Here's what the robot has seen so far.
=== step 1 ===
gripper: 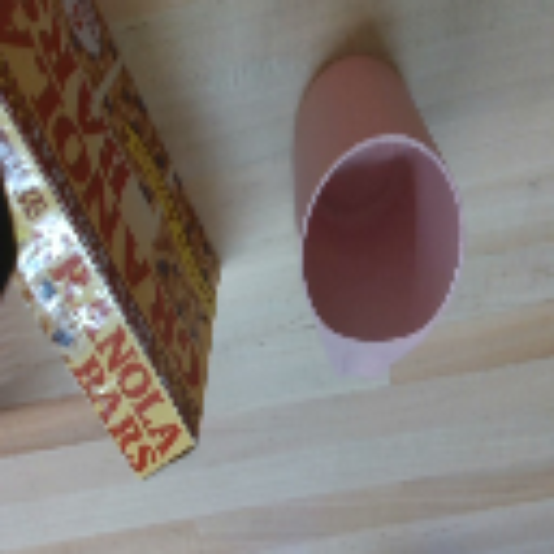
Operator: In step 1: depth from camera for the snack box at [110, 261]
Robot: The snack box at [110, 261] is at a depth of 221 millimetres.
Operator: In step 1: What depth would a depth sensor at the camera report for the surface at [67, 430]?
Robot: The estimated depth of the surface at [67, 430] from the camera is 397 millimetres.
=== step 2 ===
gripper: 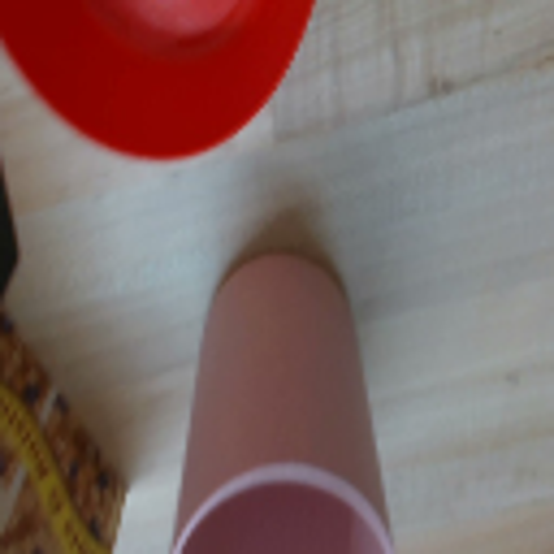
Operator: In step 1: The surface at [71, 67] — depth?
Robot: The surface at [71, 67] sits 239 millimetres from the camera.
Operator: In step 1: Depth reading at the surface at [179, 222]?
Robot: In camera coordinates, the surface at [179, 222] has a depth of 298 millimetres.
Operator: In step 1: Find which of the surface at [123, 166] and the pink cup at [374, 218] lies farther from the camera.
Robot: As for the surface at [123, 166] and the pink cup at [374, 218], the farther away is the pink cup at [374, 218].
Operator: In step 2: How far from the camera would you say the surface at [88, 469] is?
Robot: The distance from the camera to the surface at [88, 469] is 252 millimetres.
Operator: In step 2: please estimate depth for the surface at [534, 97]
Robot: From the lens, the surface at [534, 97] is about 208 millimetres away.
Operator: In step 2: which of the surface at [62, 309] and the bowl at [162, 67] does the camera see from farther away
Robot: Between the surface at [62, 309] and the bowl at [162, 67], the object deeper in the scene is the surface at [62, 309].
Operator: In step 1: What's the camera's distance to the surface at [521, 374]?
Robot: By my estimate, the surface at [521, 374] is 383 millimetres from the camera.
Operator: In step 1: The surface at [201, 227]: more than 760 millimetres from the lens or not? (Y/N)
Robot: N
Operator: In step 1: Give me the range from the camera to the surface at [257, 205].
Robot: The distance from the camera to the surface at [257, 205] is 333 millimetres.
